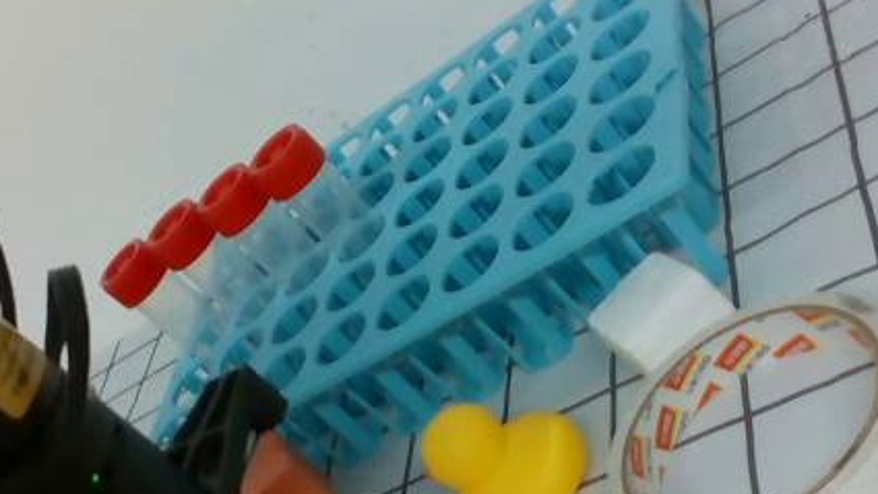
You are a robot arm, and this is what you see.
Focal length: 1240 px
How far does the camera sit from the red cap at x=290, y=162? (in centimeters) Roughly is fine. 52 centimeters
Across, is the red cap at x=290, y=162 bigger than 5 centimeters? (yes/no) No
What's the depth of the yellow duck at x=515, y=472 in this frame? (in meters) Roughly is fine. 0.41 meters
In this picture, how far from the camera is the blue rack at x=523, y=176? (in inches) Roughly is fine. 18 inches
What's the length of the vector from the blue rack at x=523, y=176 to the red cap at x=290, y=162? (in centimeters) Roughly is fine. 10 centimeters
